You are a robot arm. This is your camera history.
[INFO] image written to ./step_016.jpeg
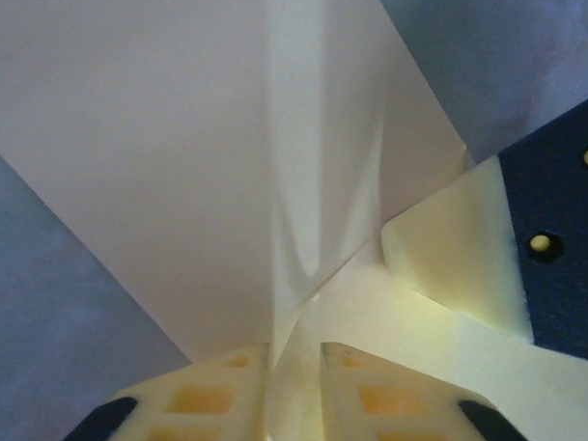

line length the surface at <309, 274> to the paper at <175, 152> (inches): 1.8
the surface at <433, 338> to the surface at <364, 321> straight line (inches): 0.9
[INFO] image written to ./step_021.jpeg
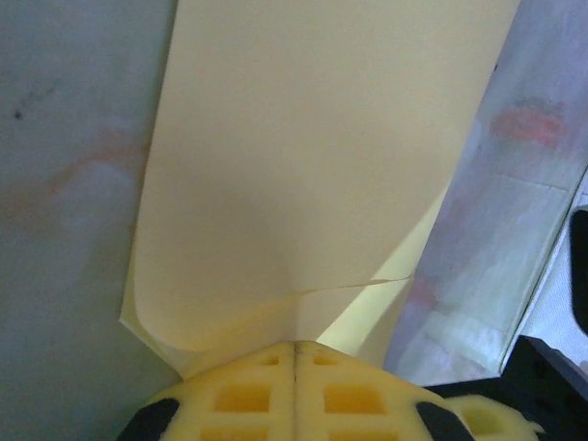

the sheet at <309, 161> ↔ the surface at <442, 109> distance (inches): 2.1
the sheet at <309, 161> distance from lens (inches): 2.9
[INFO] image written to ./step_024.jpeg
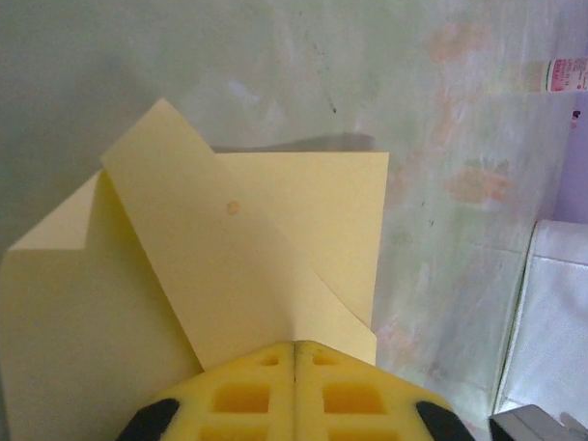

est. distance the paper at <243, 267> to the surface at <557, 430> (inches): 6.6
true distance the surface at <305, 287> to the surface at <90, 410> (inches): 2.1
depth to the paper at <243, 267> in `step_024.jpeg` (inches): 3.1
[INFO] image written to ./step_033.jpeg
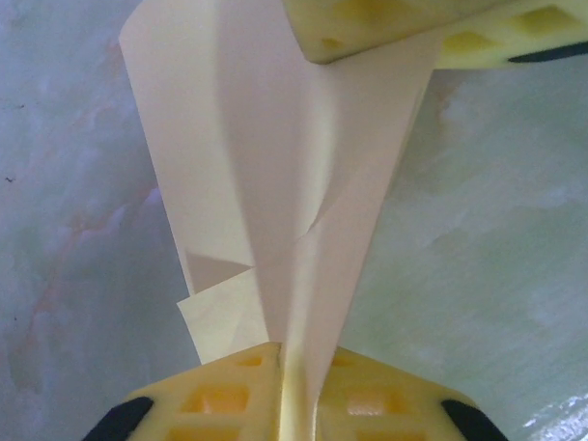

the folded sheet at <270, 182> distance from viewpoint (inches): 4.5
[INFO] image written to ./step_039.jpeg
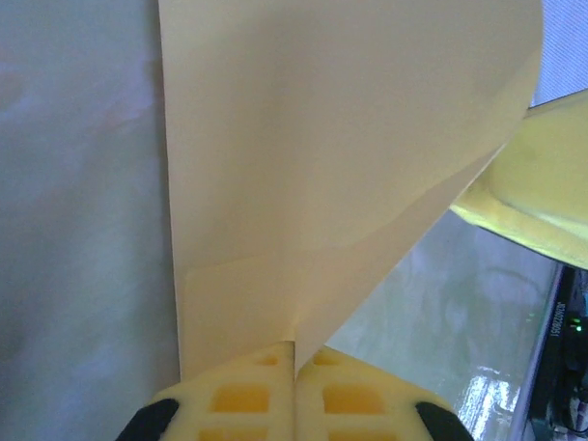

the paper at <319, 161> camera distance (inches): 4.6
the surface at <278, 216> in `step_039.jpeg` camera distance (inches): 4.2
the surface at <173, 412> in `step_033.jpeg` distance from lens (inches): 2.4
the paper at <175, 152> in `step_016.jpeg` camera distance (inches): 3.5
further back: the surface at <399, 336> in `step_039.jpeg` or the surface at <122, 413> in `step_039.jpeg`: surface at <399, 336> in `step_039.jpeg`
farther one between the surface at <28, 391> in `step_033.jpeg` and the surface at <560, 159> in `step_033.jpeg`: surface at <28, 391> in `step_033.jpeg`
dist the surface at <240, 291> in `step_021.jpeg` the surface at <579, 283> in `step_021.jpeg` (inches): 4.2
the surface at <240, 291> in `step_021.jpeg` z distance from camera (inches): 2.9
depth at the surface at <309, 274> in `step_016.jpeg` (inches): 3.9
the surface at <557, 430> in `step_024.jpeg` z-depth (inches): 6.4
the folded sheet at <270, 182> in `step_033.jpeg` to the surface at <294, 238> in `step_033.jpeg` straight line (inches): 0.7
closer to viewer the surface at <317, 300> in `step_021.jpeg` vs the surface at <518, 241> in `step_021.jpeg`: surface at <317, 300> in `step_021.jpeg`
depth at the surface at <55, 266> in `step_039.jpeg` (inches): 2.5
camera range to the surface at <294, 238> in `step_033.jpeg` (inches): 4.3
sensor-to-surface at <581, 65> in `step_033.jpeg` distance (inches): 3.7
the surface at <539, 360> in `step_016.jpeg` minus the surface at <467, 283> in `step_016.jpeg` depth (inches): 1.7
